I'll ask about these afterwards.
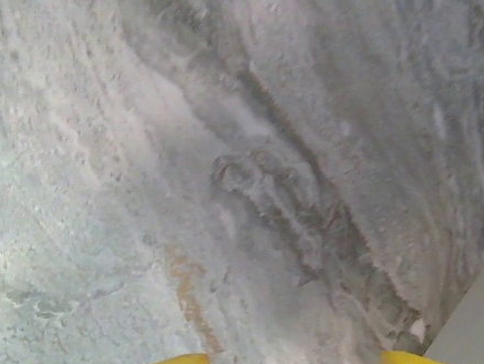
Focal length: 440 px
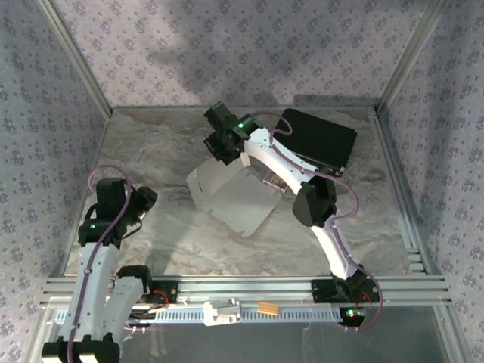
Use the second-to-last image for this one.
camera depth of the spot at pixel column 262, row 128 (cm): 27.7
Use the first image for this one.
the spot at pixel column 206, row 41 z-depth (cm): 26.2
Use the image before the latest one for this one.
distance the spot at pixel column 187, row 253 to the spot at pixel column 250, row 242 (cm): 4.2
